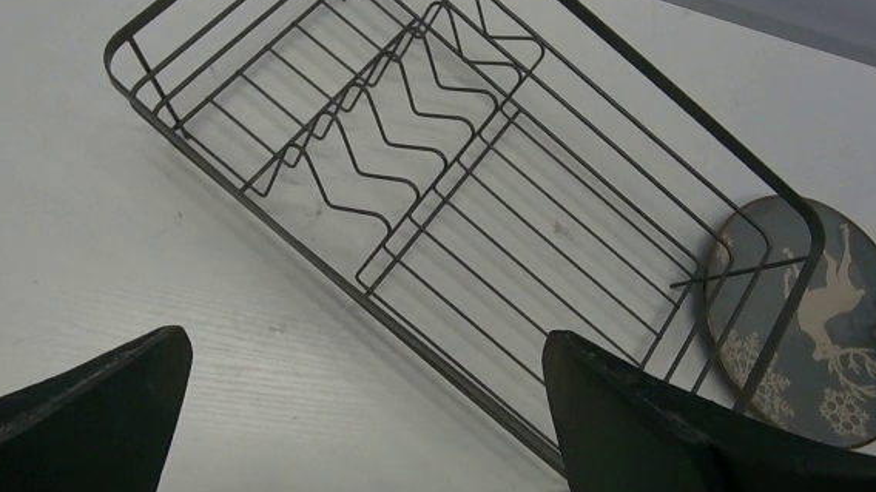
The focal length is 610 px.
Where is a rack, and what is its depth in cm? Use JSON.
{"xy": [492, 179], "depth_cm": 46.8}
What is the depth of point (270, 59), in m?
0.449
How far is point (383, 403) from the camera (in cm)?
41.2
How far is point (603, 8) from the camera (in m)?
0.549
